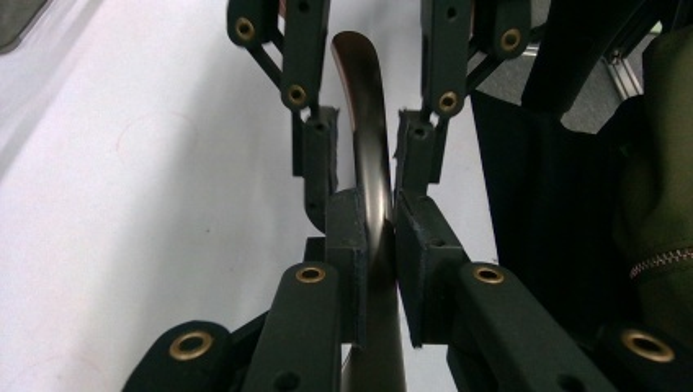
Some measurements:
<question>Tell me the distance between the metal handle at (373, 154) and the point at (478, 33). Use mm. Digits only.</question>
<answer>47</answer>
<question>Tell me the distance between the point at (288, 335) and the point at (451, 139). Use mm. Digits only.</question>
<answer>160</answer>
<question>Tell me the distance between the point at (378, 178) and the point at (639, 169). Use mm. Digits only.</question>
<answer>188</answer>
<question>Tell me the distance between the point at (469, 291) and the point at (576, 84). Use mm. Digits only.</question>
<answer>400</answer>
